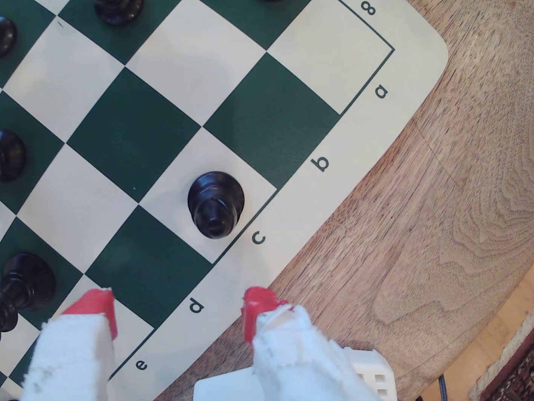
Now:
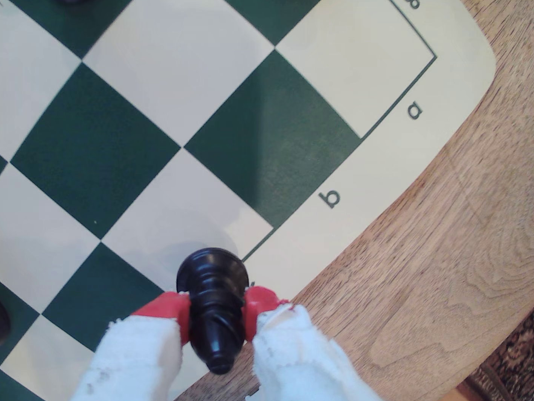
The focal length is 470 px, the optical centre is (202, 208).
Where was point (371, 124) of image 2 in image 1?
[346, 103]
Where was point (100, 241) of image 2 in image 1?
[138, 204]
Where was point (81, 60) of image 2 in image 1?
[124, 65]
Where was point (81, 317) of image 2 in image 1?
[119, 276]
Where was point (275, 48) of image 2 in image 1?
[266, 51]
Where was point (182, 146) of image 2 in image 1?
[201, 126]
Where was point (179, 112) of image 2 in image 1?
[197, 100]
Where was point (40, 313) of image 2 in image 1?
[83, 273]
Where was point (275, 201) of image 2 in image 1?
[276, 167]
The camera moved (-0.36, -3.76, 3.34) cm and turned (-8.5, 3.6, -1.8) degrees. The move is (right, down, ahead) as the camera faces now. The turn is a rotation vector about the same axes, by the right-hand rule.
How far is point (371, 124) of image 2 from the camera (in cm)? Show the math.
Same point in image 1: (346, 103)
Lens distortion: too large to triangulate
Depth by eye ≈ 12.7 cm
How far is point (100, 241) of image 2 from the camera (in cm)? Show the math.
Same point in image 1: (138, 204)
Lens distortion: small
Without the rotation = (138, 204) rotated by (8.5, -3.6, 1.8) degrees = (108, 131)
Parallax in y = 131 − 241 = -110 px
Pixels from centre = 131 − 208 = -77 px
Depth = (focal length × move down − pixels from centre × move ahead) / parallax = (470 × (-3.76) − (-77) × 3.34) / (-110) = (-1767.2 − (-257.18)) / (-110) = -1510.02 / (-110) = 13.7 cm
